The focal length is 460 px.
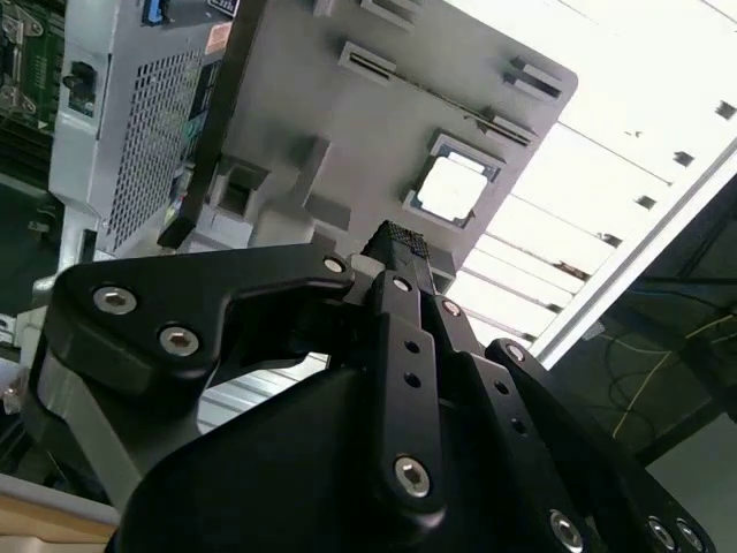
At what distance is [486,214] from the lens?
371 millimetres

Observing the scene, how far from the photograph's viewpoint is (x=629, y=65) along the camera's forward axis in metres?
0.316

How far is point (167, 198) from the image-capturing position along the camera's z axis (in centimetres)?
32.4

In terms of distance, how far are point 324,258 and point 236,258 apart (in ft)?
0.095

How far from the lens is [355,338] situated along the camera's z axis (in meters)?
0.118

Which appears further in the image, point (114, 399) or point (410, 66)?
point (410, 66)

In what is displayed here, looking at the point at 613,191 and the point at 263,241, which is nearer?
the point at 263,241

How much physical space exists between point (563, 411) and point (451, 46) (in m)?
0.276

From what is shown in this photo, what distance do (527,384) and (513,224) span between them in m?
0.290

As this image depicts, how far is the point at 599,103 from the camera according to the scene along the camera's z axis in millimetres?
330

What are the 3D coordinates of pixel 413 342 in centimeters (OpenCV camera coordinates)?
(1.0, 1.5, 9.8)

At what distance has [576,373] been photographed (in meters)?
1.529

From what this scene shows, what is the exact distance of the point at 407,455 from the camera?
0.221ft

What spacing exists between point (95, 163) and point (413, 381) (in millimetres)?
175

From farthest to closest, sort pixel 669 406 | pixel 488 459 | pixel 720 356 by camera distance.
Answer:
pixel 669 406, pixel 720 356, pixel 488 459

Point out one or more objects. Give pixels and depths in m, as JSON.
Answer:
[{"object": "tray", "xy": [347, 128], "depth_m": 0.340}, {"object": "bright square", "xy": [451, 188], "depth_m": 0.345}]

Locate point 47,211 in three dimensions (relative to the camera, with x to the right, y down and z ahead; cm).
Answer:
(-24.6, -4.8, 34.8)

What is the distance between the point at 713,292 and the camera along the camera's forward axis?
4.264 ft
